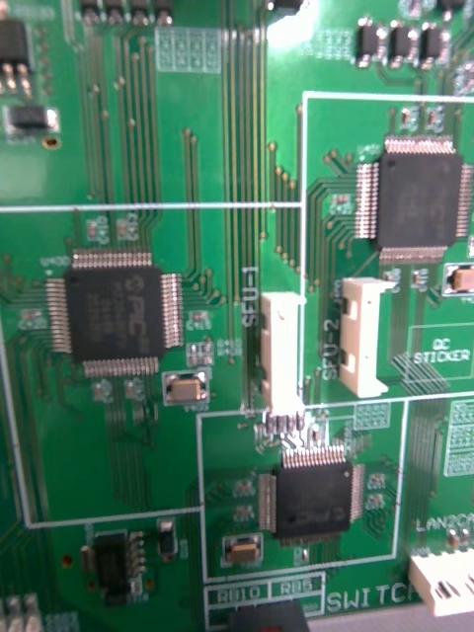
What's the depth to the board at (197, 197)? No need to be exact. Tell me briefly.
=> Looks like 4 cm.
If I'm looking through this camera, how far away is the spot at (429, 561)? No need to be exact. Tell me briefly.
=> About 5 cm from the camera.
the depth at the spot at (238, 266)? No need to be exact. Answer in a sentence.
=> Its depth is about 4 cm.
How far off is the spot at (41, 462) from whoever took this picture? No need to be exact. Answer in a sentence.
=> The camera is 4 cm from the spot at (41, 462).
